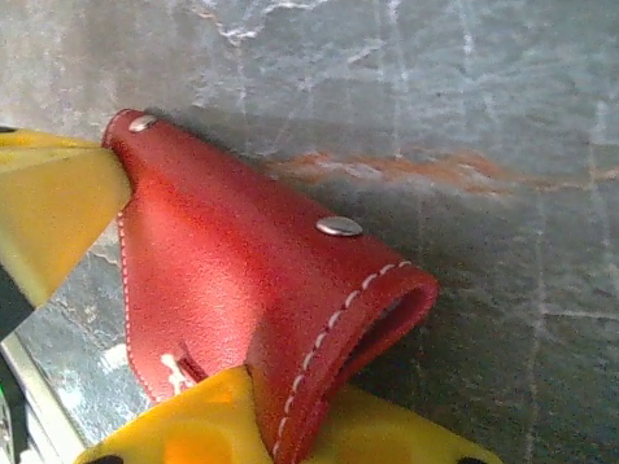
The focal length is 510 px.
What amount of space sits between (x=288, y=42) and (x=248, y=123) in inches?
0.80

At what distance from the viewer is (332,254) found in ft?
0.250

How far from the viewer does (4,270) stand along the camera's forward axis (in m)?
0.112

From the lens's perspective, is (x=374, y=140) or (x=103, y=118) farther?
(x=103, y=118)

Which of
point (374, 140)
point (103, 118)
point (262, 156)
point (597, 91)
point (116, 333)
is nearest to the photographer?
point (597, 91)

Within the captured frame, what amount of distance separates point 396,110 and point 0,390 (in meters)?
0.336

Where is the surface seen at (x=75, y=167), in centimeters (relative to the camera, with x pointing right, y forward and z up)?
(-5.6, 11.9, 1.5)

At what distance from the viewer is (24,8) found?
182mm

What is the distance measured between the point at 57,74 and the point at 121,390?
0.387ft

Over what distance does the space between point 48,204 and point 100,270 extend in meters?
0.073

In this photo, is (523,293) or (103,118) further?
(103,118)

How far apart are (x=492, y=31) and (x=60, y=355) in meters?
0.240

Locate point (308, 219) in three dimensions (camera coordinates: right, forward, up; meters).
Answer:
(0.000, 0.085, 0.002)

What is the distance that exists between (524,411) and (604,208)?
0.108 feet

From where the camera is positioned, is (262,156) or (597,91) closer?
(597,91)

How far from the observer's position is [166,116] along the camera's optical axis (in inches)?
5.07

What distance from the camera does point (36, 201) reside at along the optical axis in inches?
4.44

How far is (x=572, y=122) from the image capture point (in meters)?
0.064

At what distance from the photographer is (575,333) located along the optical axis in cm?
7.0

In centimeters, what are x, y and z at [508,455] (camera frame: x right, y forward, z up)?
(3.1, 8.1, -3.5)

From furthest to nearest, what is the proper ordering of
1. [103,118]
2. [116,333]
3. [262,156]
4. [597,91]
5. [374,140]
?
[116,333], [103,118], [262,156], [374,140], [597,91]

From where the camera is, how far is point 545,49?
0.210ft

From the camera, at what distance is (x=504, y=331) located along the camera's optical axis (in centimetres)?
7.7
